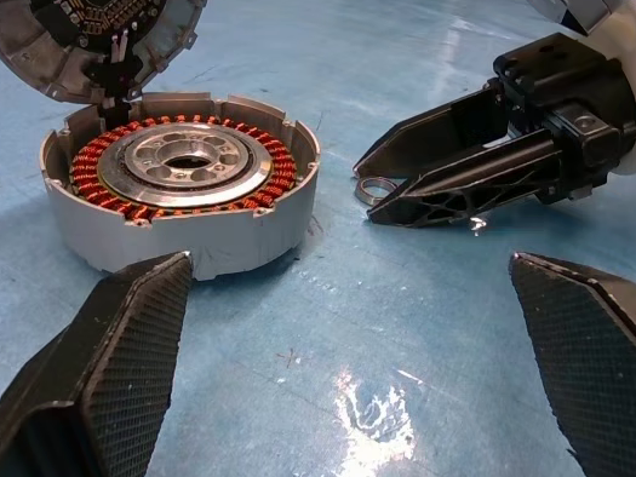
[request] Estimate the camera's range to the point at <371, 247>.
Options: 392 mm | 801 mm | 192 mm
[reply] 192 mm
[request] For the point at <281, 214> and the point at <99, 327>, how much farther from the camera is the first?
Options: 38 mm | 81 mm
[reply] 81 mm
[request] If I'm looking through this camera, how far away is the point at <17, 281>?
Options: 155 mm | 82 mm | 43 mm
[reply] 155 mm
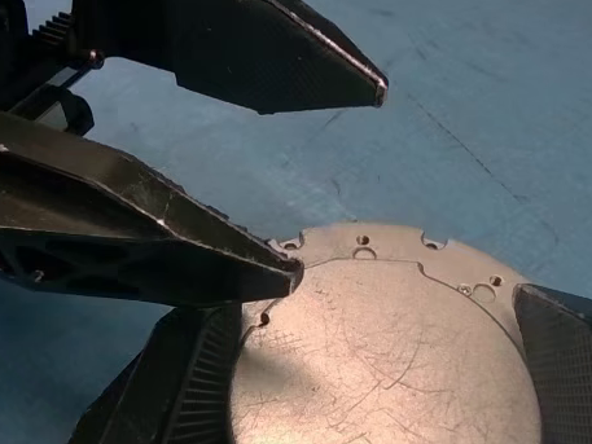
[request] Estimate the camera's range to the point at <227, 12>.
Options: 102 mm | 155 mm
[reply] 102 mm
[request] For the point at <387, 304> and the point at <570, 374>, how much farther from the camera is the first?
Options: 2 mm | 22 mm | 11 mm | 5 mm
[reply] 22 mm
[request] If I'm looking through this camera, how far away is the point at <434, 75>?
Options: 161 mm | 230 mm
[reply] 230 mm
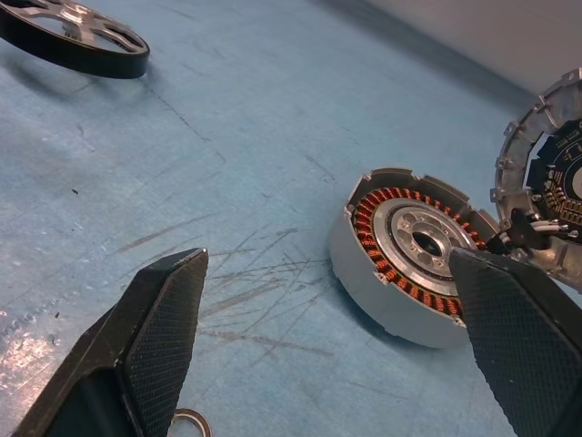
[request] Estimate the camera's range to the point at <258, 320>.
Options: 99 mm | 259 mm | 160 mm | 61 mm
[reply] 160 mm
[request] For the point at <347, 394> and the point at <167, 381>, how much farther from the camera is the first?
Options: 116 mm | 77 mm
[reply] 77 mm
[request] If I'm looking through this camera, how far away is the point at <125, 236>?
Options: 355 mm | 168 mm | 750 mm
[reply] 168 mm
